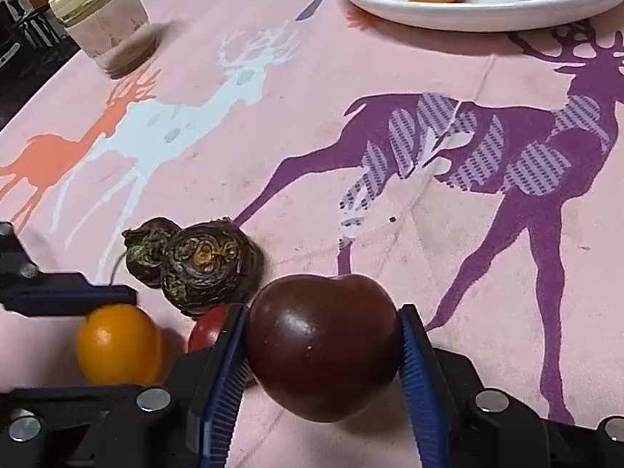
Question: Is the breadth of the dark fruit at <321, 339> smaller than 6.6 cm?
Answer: yep

